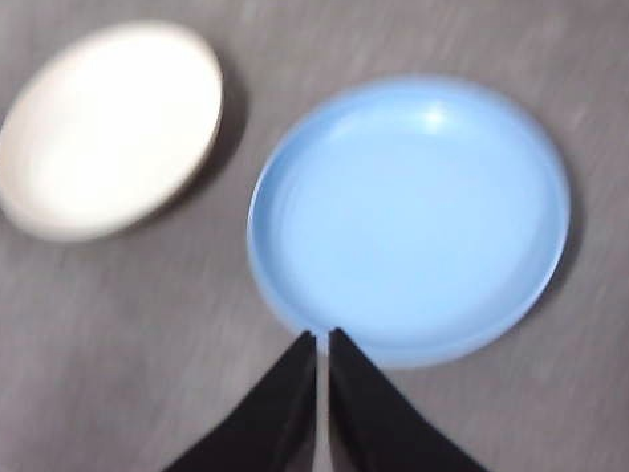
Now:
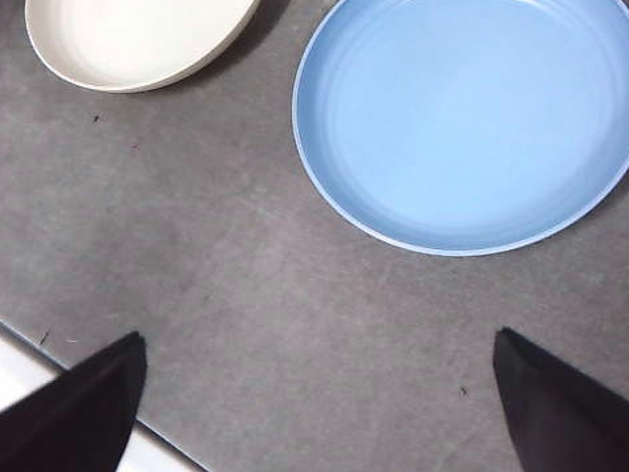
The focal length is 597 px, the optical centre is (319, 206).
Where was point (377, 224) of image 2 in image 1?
hidden
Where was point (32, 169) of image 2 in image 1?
[1, 312]
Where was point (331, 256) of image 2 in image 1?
hidden
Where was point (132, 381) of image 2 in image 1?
on the gripper
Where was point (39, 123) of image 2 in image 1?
[8, 268]
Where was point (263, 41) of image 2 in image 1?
[220, 176]
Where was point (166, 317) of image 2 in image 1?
[136, 452]
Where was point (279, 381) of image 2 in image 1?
out of view
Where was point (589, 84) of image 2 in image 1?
[512, 194]
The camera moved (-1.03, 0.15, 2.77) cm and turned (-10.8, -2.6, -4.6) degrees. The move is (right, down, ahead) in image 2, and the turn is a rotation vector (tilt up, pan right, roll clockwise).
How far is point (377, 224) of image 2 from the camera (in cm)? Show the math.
Same point in image 1: hidden, so can't triangulate
Depth by eye ≈ 34.5 cm
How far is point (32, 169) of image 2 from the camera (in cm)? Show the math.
Same point in image 1: (1, 312)
Lens distortion: small
With the camera's turn undone = (1, 312) rotated by (10.8, 2.6, 4.6) degrees = (36, 174)
Disparity in y = 174 - 169 = 5 px, too small to triangulate
Depth by eye ≈ 44.0 cm
